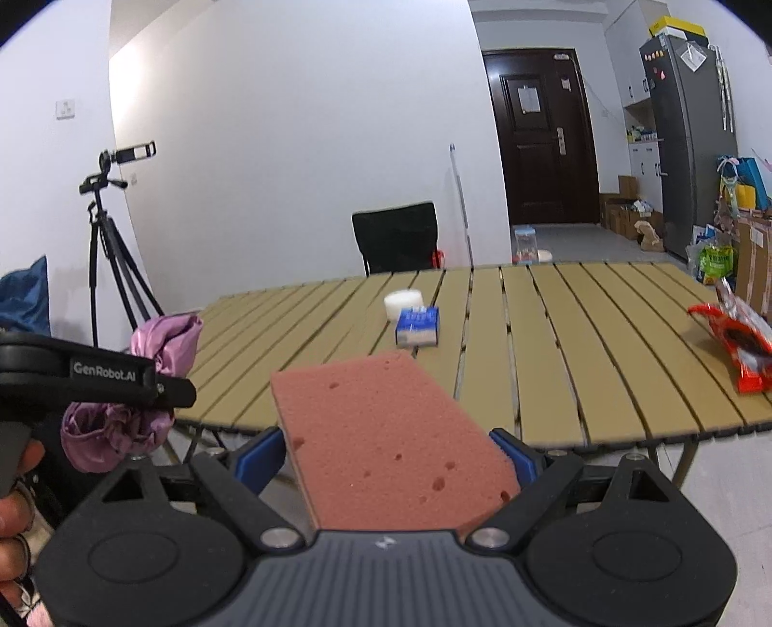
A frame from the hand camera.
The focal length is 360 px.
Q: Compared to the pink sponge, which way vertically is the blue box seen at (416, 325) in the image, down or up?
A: up
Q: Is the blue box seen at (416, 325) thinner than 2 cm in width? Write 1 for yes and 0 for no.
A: 0
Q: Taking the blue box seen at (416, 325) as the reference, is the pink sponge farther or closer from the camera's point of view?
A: closer
